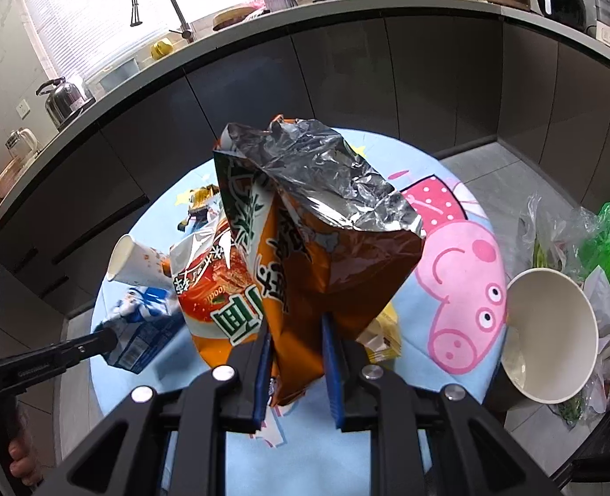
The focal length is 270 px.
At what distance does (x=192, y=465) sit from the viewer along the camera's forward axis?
3.9 cm

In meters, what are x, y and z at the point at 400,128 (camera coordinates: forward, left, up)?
(1.000, -0.398, 0.497)

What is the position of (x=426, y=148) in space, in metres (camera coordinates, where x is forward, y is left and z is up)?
(1.108, -0.562, 0.463)

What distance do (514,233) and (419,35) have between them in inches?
32.99

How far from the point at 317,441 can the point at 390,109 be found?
107.0 cm

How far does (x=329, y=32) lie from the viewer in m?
0.658

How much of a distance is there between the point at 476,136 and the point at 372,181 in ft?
4.805

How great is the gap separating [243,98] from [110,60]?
0.918 m

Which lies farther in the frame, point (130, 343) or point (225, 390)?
point (130, 343)

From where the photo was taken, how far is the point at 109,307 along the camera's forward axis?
12.64 inches

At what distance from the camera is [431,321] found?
0.210 metres

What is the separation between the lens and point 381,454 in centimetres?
4.5

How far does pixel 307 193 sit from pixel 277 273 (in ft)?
0.095

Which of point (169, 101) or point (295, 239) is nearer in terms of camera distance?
point (295, 239)

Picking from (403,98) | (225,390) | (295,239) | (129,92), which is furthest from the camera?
(403,98)

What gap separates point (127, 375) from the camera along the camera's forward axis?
24.5 centimetres

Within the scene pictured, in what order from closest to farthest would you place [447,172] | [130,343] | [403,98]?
[130,343], [447,172], [403,98]

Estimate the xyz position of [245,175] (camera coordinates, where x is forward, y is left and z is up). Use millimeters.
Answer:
(94, 22, 26)

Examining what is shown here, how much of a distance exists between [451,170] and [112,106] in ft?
4.590

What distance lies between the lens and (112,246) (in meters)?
0.966

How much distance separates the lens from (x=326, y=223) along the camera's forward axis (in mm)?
84

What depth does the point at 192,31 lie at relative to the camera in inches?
33.82

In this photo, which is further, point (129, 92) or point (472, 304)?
point (129, 92)
